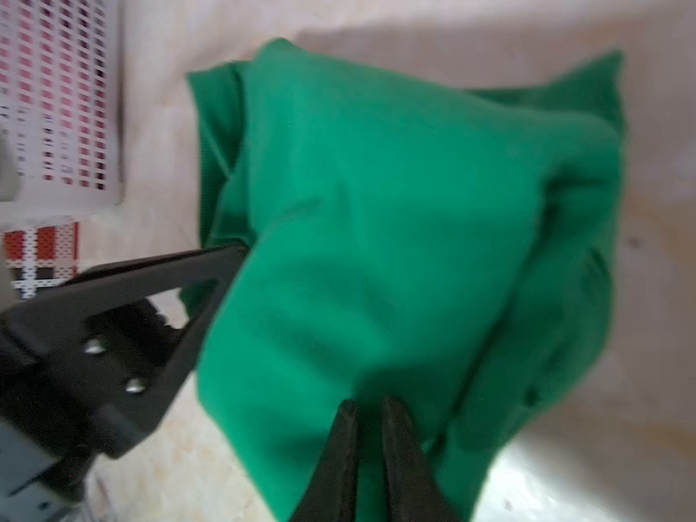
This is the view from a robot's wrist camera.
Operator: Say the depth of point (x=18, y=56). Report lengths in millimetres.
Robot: 281 millimetres
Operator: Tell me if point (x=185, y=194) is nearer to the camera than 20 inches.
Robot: yes
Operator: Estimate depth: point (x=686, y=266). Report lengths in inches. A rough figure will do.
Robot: 3 inches
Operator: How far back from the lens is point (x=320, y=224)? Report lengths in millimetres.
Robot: 108 millimetres
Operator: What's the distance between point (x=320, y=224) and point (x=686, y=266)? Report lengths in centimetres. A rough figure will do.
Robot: 10 centimetres
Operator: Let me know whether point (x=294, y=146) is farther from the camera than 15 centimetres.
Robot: no
